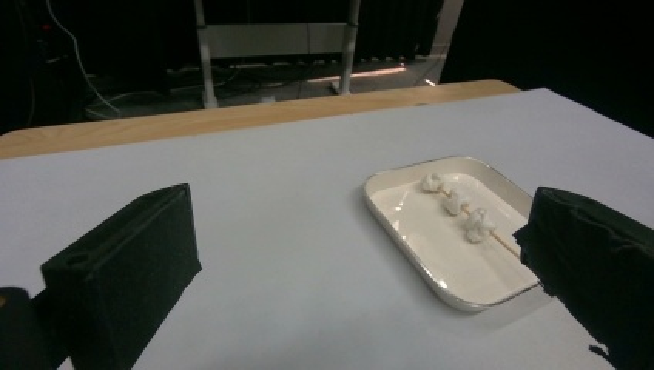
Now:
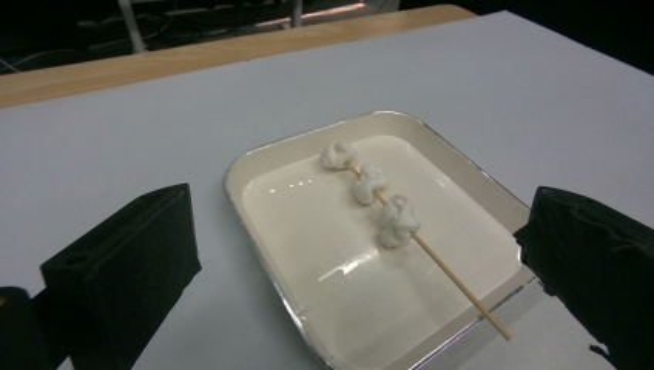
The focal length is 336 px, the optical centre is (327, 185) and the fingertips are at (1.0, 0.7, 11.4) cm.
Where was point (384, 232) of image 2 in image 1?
[470, 231]
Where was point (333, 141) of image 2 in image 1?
[430, 172]
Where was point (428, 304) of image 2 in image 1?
[501, 277]
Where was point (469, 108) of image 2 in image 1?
[521, 160]
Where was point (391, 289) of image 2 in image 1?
[477, 266]
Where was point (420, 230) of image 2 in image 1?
[496, 230]
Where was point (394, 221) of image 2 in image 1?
[478, 223]
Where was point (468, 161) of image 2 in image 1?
[523, 193]
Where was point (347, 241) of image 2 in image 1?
[444, 236]
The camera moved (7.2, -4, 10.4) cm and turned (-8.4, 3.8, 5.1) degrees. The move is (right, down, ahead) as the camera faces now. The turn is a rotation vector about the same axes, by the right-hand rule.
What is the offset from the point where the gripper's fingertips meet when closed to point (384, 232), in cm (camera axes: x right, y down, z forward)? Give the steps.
In image 1: (470, 231)
Lens distortion: small
Without the rotation = (470, 231) rotated by (8.4, -3.8, -5.1) degrees = (445, 169)
Disparity in y = 169 - 232 = -63 px
Pixels from centre = 169 - 185 = -16 px
Depth = (focal length * move down - pixels from centre * move ahead) / disparity = (336 * (-4) - (-16) * 10.4) / (-63) = (-1344 - (-166.4)) / (-63) = -1177.6 / (-63) = 18.7 cm
Right of the camera = (x - centre x) * depth / focal length = (384 - 327) * 18.7 / 336 = 3.2 cm
Down from the camera = (y - centre y) * depth / focal length = (232 - 185) * 18.7 / 336 = 2.6 cm
From the fingertips = (right, down, depth) - fingertips = (3.2, 2.6, 18.7) - (1.0, 0.7, 11.4) = (2.2, 1.9, 7.3) cm
Would the fingertips close on that exact spot? no
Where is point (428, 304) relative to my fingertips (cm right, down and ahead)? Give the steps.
In image 1: (501, 277)
Lens distortion: small
Without the rotation = (501, 277) rotated by (8.4, -3.8, -5.1) degrees = (475, 210)
Disparity in y = 210 - 304 = -94 px
Pixels from centre = 210 - 185 = 25 px
Depth = (focal length * move down - pixels from centre * move ahead) / disparity = (336 * (-4) - 25 * 10.4) / (-94) = (-1344 - 260) / (-94) = -1604 / (-94) = 17.1 cm
Right of the camera = (x - centre x) * depth / focal length = (428 - 327) * 17.1 / 336 = 5.1 cm
Down from the camera = (y - centre y) * depth / focal length = (304 - 185) * 17.1 / 336 = 6.1 cm
From the fingertips = (right, down, depth) - fingertips = (5.1, 6.1, 17.1) - (1.0, 0.7, 11.4) = (4.1, 5.4, 5.7) cm
Would the fingertips close on that exact spot? no
